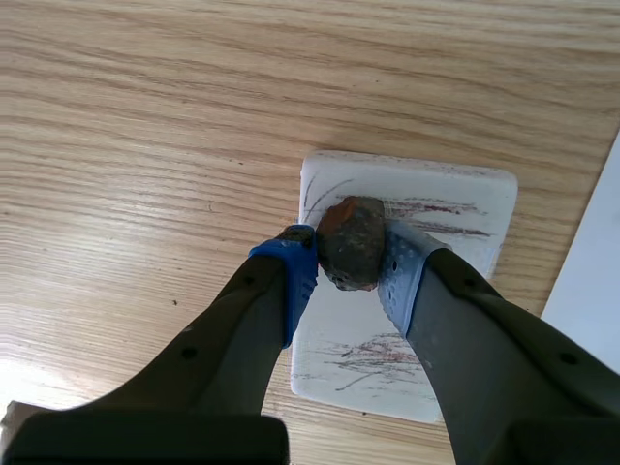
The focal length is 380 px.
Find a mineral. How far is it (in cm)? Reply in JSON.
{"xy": [351, 241], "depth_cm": 12.8}
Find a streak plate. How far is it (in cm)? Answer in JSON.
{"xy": [454, 194], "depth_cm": 10.7}
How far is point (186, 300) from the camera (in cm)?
16.1
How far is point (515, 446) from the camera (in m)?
0.053
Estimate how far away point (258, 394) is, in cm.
10.7
